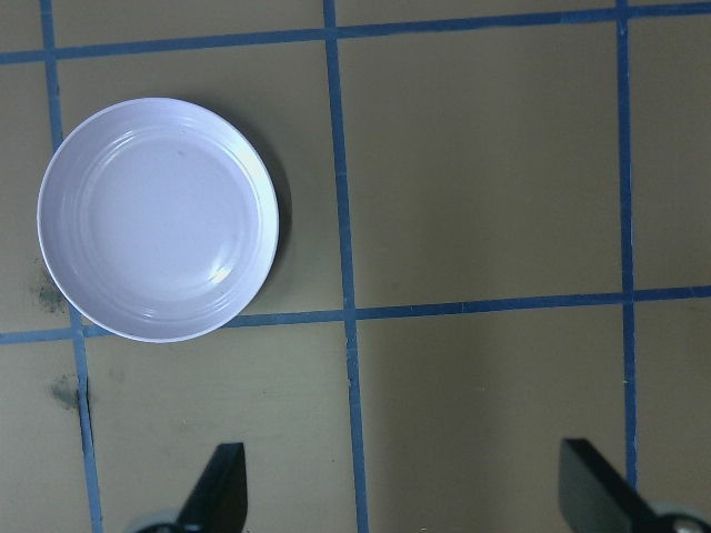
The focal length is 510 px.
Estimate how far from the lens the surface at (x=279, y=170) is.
Approximately 43.8 cm.
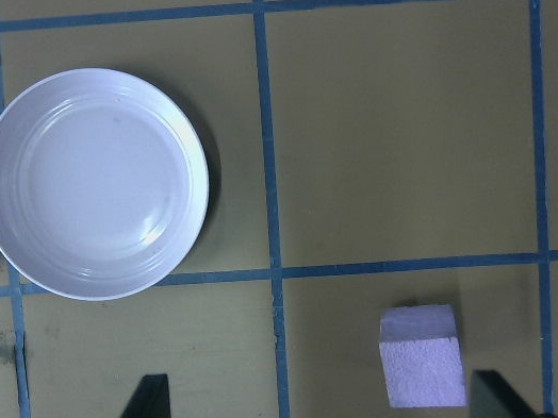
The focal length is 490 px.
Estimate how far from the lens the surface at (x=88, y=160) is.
Approximately 44.1 cm.
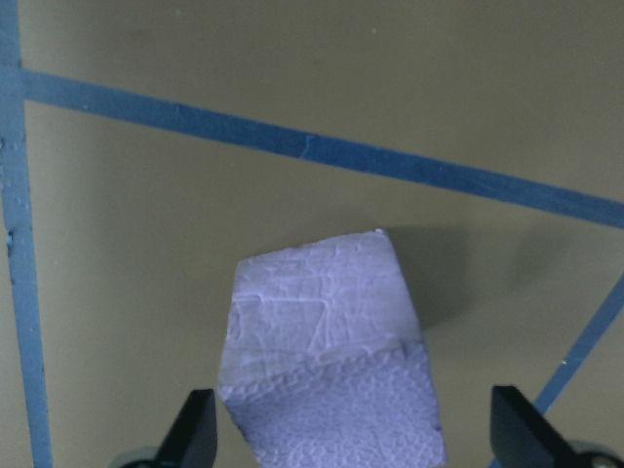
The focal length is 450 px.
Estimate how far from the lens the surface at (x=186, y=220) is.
Approximately 16.8 cm.
